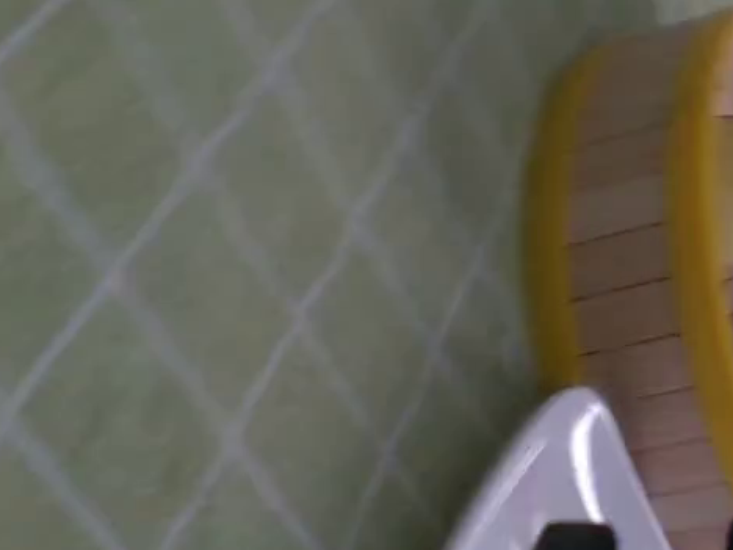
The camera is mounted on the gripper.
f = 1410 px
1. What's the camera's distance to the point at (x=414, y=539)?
393 mm.
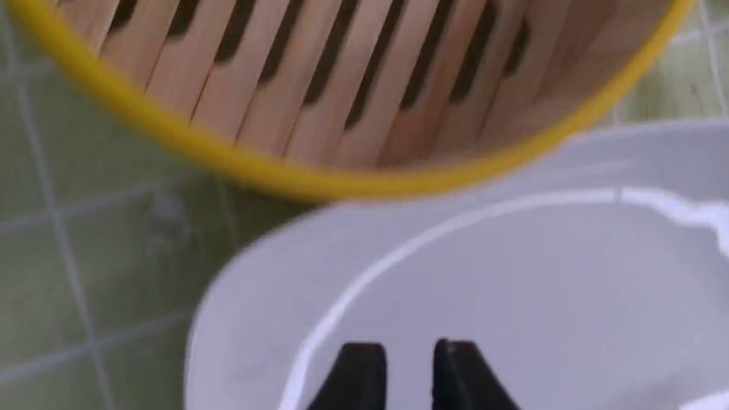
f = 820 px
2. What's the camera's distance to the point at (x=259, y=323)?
260 mm.
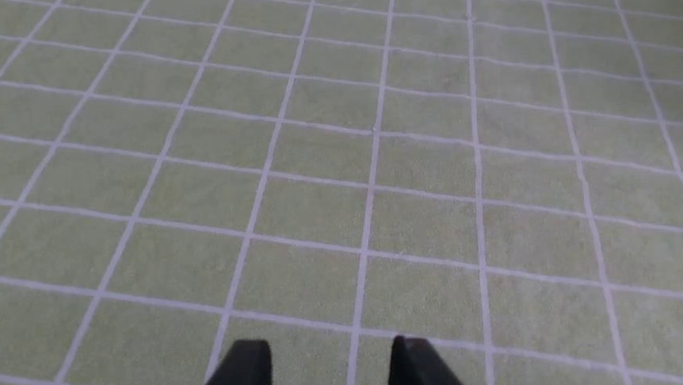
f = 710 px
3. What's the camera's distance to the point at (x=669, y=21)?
453 mm.
